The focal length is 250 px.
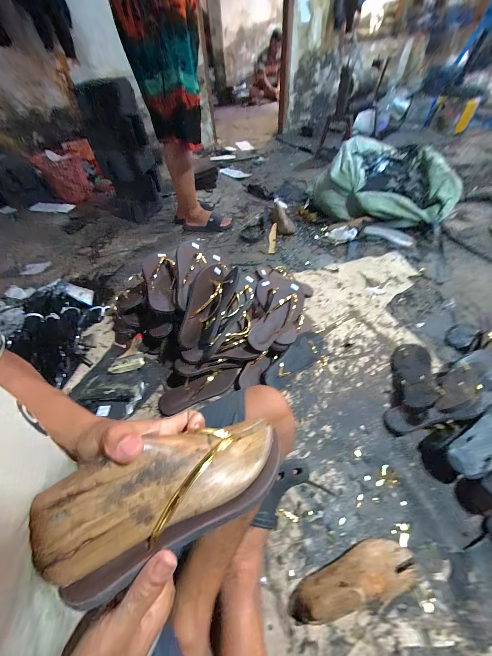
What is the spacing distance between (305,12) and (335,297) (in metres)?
1.93

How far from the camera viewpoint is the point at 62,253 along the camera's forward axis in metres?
1.28

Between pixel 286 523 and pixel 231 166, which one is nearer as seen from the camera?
pixel 286 523

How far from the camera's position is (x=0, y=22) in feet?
4.80

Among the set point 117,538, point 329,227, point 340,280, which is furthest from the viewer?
point 329,227

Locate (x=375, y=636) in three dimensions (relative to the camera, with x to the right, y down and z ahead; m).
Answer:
(0.218, 0.520, 0.414)

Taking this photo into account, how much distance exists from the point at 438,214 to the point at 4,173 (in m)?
2.69

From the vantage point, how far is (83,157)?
1.88 meters

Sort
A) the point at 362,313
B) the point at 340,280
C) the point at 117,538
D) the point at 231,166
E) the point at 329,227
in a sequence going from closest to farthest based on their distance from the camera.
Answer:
the point at 117,538 → the point at 362,313 → the point at 340,280 → the point at 329,227 → the point at 231,166

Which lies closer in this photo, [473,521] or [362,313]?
[473,521]

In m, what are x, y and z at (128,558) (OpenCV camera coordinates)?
(-0.101, 0.198, 0.211)

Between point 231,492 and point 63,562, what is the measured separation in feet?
0.46

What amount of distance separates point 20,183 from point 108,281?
1.43 m

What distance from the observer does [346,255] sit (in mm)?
1107

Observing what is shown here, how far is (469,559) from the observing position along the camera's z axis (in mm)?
463

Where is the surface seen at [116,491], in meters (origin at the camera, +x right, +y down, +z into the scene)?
(-0.111, 0.140, 0.211)

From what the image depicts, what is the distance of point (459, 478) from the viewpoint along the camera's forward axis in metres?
0.55

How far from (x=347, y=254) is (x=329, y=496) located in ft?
3.09

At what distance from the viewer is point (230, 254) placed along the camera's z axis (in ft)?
3.77

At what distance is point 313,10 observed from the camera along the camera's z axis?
1.56m

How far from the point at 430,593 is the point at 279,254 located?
42.28 inches

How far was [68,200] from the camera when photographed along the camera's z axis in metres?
1.78

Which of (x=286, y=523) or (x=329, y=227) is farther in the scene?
(x=329, y=227)
